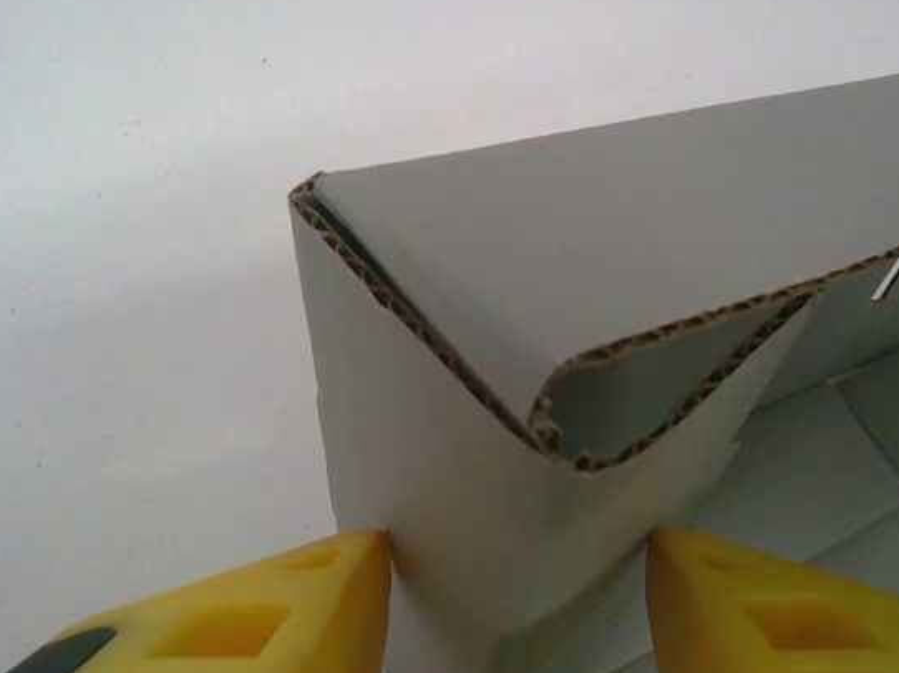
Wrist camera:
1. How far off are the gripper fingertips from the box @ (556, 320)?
1.9 in
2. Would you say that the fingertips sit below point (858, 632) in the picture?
no
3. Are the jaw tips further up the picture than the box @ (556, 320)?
no
